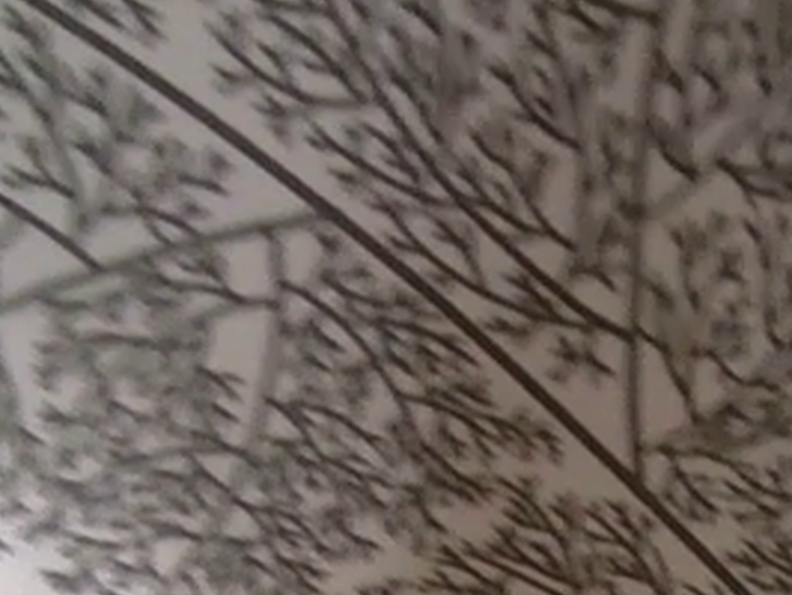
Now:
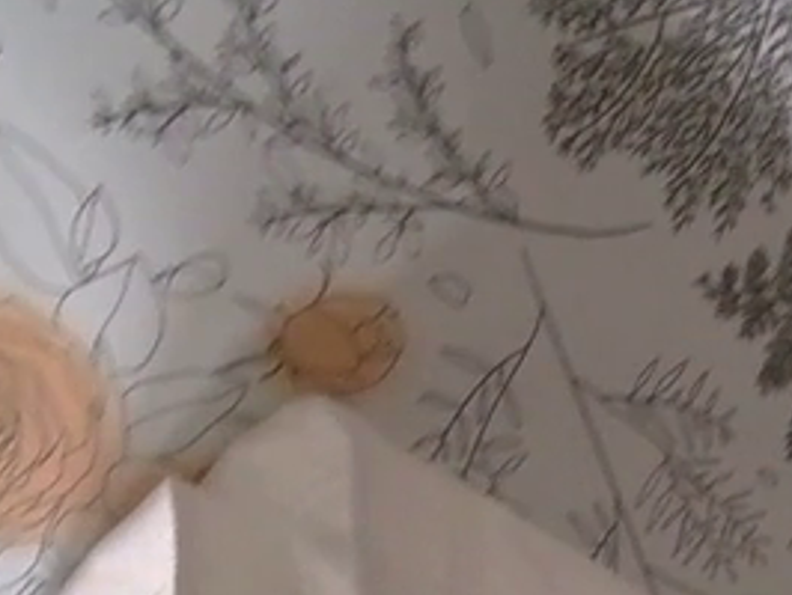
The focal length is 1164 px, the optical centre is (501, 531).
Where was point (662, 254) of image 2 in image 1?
out of view
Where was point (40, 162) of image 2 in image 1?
out of view
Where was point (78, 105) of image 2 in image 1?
out of view
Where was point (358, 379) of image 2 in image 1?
out of view
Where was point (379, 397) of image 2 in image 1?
out of view
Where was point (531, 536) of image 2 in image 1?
out of view
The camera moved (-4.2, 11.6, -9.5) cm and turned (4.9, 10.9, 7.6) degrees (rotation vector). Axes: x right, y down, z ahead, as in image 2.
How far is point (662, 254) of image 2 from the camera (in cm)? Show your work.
In image 1: out of view, so can't triangulate
Depth by eye ≈ 19.8 cm
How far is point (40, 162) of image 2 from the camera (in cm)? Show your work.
In image 1: out of view, so can't triangulate
Depth by eye ≈ 16.7 cm
